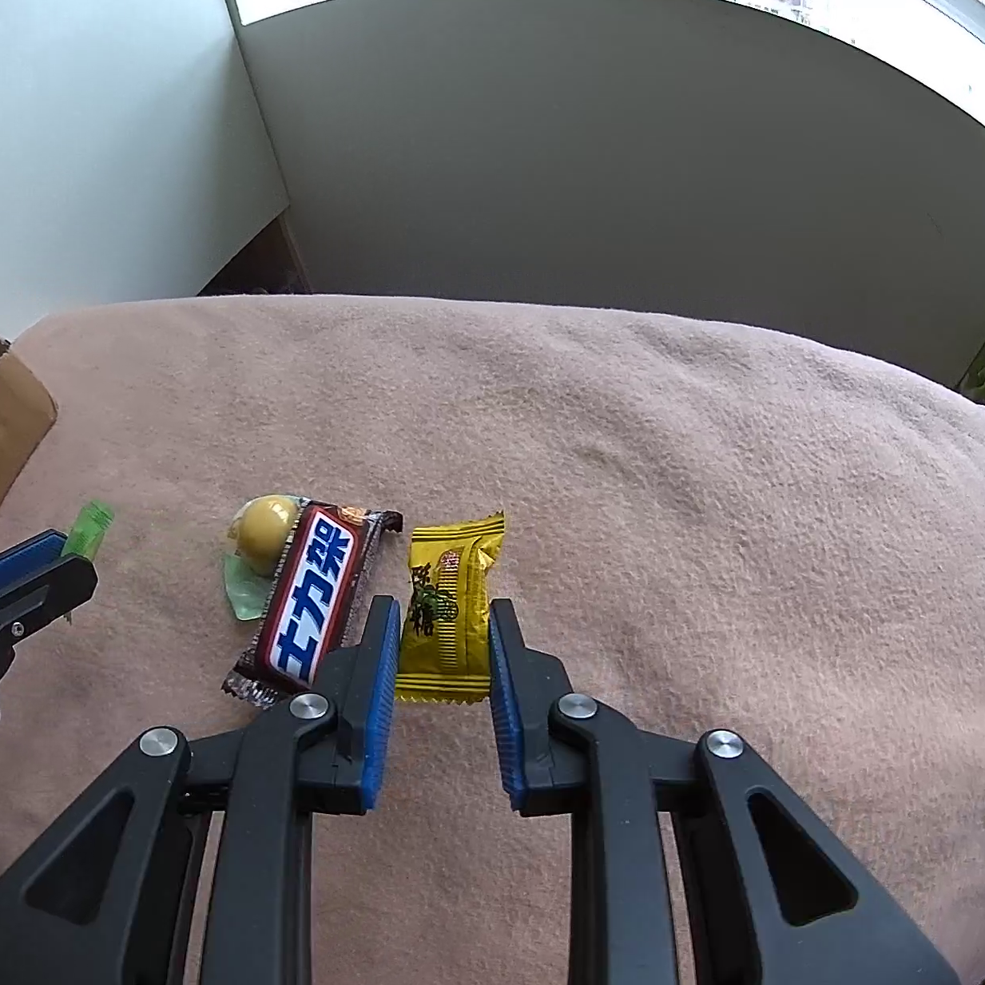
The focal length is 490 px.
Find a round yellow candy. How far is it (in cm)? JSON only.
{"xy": [265, 525], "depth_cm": 16.5}
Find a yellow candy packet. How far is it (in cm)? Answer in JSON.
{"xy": [442, 665], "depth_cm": 11.1}
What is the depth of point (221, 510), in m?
0.19
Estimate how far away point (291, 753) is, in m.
0.07
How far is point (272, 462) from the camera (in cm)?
20.1
